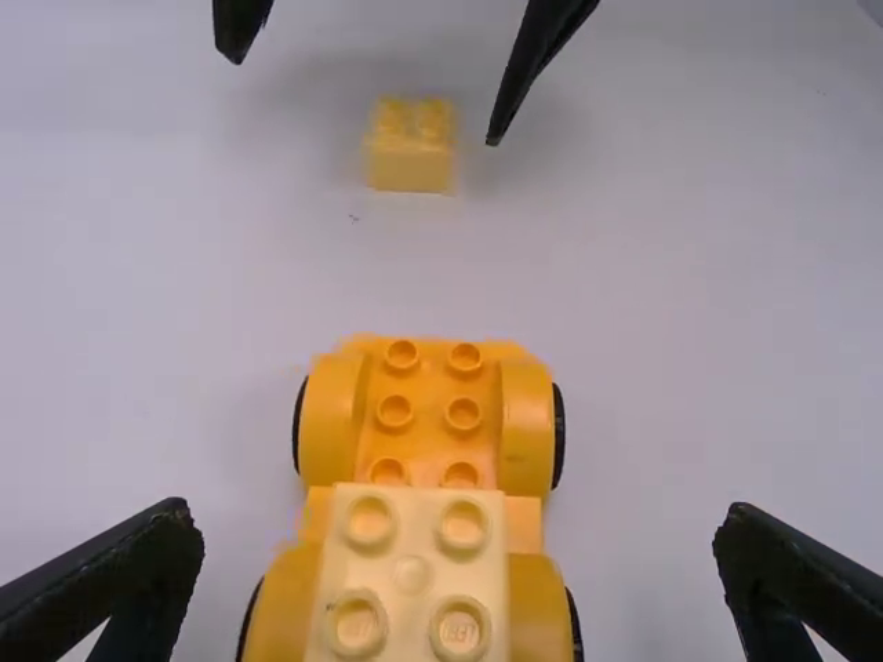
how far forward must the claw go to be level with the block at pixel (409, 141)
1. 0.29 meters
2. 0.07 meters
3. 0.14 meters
3.
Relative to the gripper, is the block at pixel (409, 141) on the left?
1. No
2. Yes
2.
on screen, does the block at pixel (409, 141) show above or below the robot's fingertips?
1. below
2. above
2.
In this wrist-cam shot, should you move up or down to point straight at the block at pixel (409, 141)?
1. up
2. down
1.
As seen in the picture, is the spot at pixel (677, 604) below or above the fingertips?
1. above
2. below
2.
